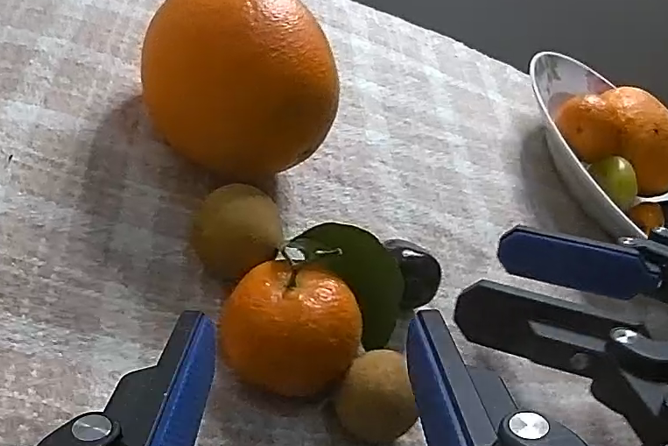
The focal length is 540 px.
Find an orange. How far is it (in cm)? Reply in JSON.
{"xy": [238, 75], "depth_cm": 15.4}
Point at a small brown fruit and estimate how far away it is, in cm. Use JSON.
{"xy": [375, 404], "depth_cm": 13.1}
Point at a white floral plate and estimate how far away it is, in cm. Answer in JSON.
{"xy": [559, 75], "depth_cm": 33.4}
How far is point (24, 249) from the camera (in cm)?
13.5
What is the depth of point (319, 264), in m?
0.140
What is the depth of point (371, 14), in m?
0.328
